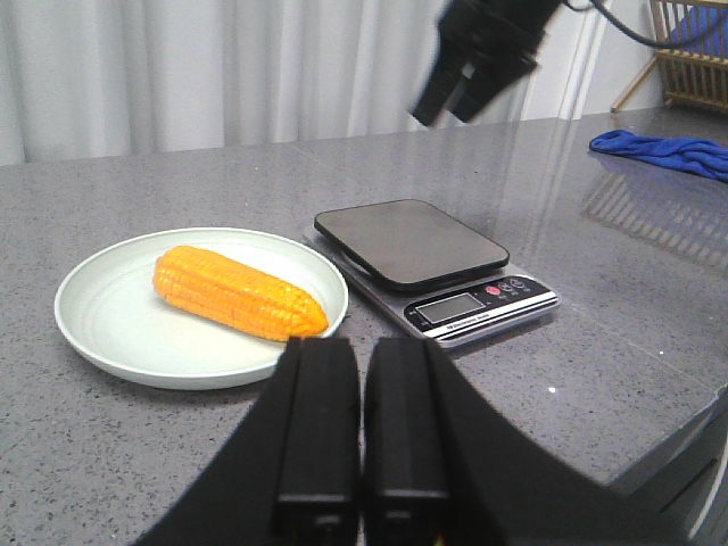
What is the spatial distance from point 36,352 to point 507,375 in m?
0.31

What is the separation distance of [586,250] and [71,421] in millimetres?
487

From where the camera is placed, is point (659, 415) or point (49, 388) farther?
point (659, 415)

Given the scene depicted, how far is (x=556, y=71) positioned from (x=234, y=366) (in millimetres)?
969

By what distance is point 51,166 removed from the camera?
2.145 ft

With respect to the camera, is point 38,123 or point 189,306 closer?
point 189,306

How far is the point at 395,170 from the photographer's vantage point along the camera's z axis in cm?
76.8

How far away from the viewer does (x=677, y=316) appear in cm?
47.9

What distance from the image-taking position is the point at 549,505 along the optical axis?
0.207 feet

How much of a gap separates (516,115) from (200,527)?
3.657 ft

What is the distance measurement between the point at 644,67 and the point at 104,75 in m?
1.16

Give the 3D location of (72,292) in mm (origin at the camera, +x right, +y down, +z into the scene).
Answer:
(-202, 31, 389)

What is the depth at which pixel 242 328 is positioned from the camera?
0.39 m

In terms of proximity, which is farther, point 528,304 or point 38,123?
point 38,123

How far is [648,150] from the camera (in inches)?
36.67

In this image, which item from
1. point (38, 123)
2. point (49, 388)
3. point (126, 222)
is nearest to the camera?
point (49, 388)

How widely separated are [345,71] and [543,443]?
0.63m

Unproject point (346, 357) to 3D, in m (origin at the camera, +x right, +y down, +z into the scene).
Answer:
(-0.004, 0.021, 0.106)

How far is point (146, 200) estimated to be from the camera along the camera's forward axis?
59.4 centimetres

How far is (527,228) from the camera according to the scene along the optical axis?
62.6 cm

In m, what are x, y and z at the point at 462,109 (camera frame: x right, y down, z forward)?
(0.073, -0.104, 0.420)

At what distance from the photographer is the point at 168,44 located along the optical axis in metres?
0.68

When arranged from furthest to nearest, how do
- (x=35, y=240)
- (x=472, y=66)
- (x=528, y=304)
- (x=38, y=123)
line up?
(x=38, y=123) > (x=35, y=240) > (x=528, y=304) > (x=472, y=66)
